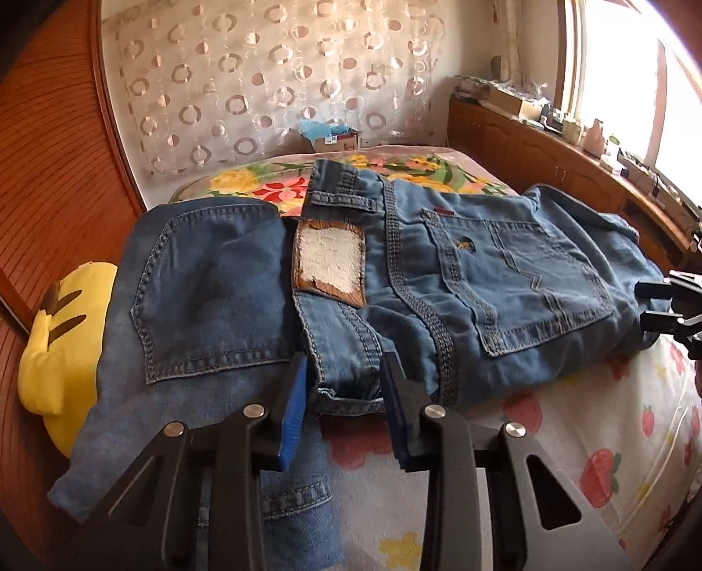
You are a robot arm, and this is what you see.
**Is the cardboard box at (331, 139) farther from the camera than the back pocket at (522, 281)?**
yes

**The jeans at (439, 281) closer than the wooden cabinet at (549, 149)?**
yes

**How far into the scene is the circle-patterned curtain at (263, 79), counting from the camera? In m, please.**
1.214

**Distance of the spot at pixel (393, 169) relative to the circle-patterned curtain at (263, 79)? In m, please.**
1.093

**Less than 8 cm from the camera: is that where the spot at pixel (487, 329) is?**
no

